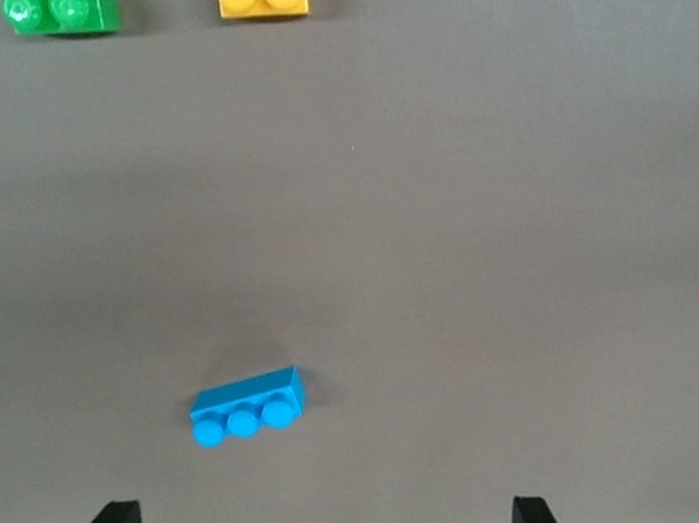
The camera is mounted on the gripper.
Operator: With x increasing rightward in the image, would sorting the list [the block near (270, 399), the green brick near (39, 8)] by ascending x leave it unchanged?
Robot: no
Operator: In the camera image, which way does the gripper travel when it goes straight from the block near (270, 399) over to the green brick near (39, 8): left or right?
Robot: left
